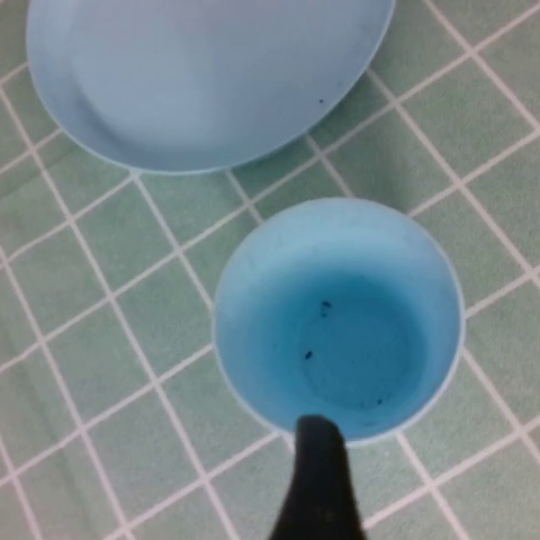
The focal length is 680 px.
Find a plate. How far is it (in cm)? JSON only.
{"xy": [199, 68], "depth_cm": 35.8}
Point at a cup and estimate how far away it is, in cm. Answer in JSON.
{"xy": [339, 321], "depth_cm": 30.8}
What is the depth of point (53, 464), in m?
0.335
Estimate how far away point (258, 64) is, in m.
0.348
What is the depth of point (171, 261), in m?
0.341
